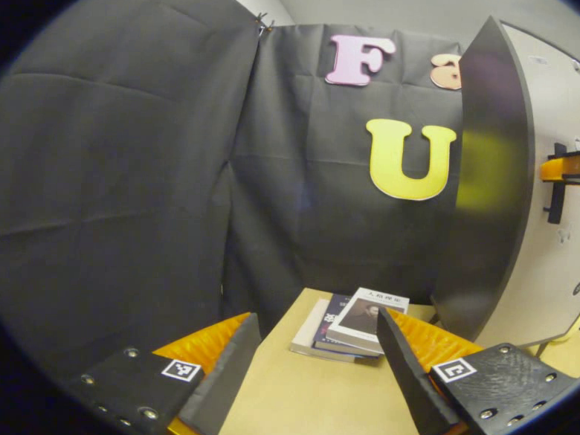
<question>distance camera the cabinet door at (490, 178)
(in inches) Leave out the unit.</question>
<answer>15.2</answer>
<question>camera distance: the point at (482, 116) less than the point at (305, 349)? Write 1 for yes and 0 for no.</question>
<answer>1</answer>
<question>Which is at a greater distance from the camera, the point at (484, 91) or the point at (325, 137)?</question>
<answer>point at (325, 137)</answer>
